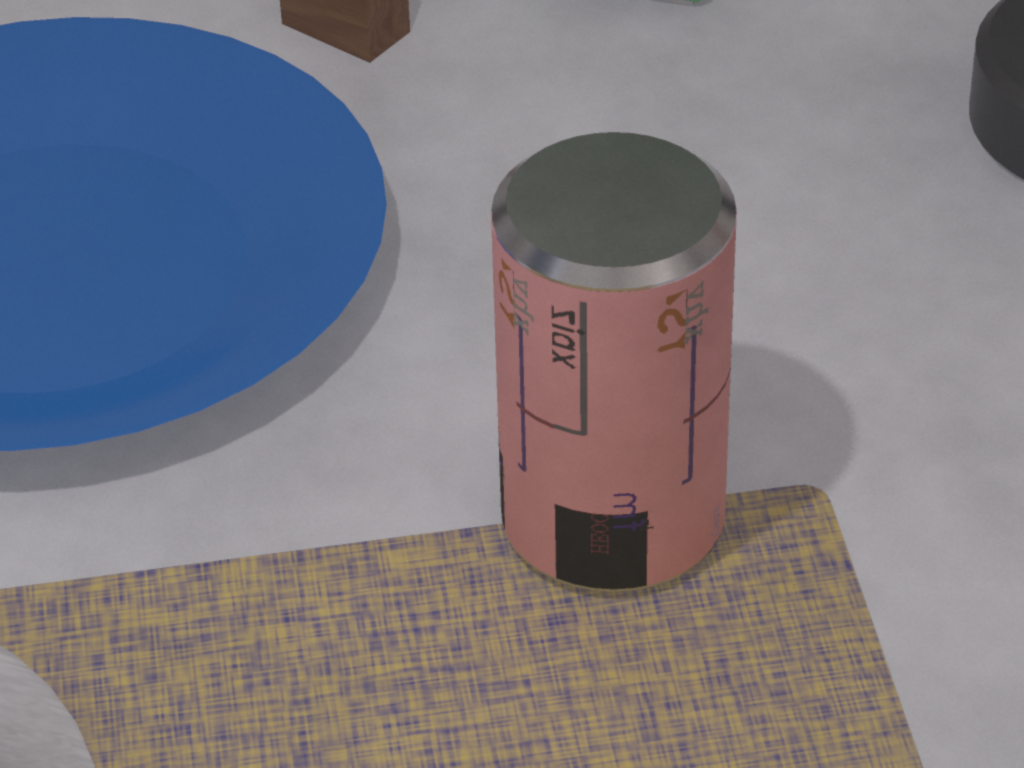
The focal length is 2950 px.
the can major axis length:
5 inches.
